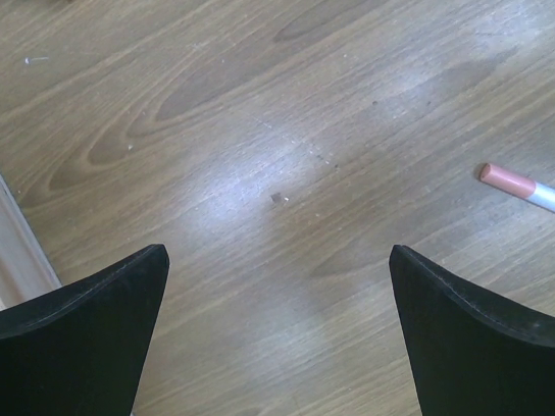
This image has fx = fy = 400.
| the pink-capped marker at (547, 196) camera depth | 238 mm |
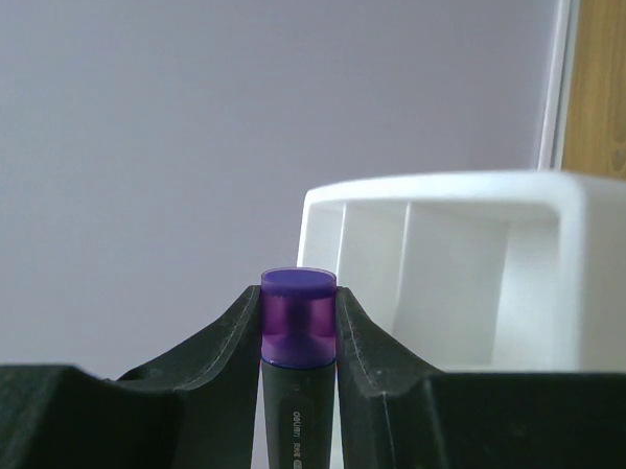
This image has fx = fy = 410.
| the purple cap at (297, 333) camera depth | 129 mm |
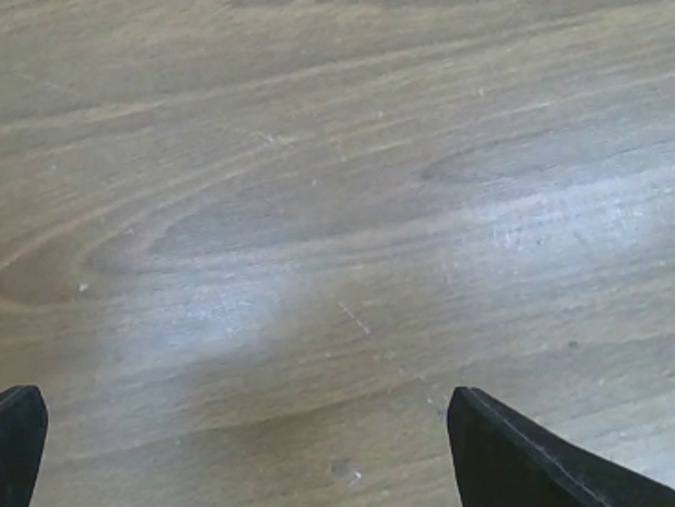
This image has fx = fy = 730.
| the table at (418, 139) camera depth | 254 mm |
